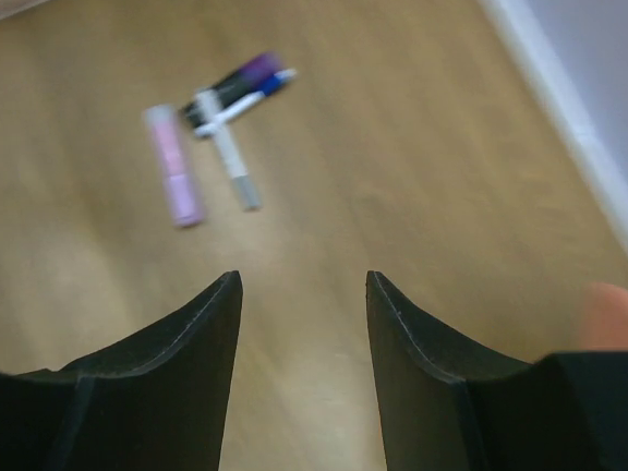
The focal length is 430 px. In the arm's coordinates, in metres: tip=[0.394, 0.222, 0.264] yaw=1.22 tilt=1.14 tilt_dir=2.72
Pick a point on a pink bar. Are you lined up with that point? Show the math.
Pink bar: at (160, 117)
Spot straight below the gripper: (273, 318)
Error right in the picture ≈ -0.110 m
Error up in the picture ≈ 0.185 m
Picture right, in the arm's axes = (cos(yaw), sin(yaw)) = (cos(1.22), sin(1.22)) = (0.344, 0.939)
Picture up, in the arm's axes = (-sin(yaw), cos(yaw)) = (-0.939, 0.344)
Move = error right · picture right + error up · picture up = -0.110 · (0.344, 0.939) + 0.185 · (-0.939, 0.344) = (-0.212, -0.040) m
Target = tip + move = (0.394, 0.222) + (-0.212, -0.040) = (0.182, 0.182) m
Distance to move = √((-0.212)² + (-0.040)²) = 0.216 m
Lined up (within 0.02 m)? 0.216 ≥ 0.02, so no
